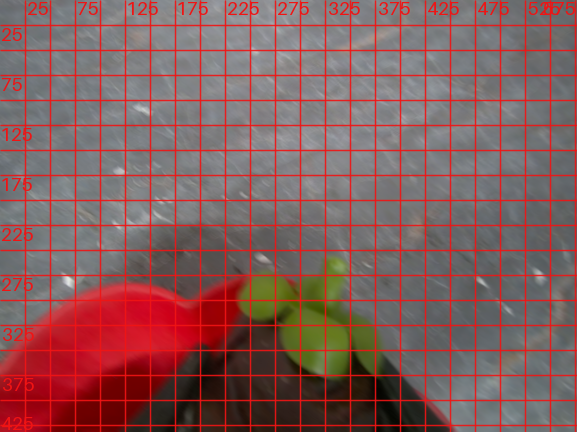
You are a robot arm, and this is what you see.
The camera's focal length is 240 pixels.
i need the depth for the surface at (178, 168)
Approximately 0.186 metres.
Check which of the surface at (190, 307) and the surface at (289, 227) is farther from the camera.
The surface at (289, 227).
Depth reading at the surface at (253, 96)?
Approximately 0.210 metres.
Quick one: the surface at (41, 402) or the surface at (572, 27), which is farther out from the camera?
The surface at (572, 27).
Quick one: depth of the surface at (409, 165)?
Approximately 0.203 metres.
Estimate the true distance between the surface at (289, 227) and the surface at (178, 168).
Approximately 0.096 metres.
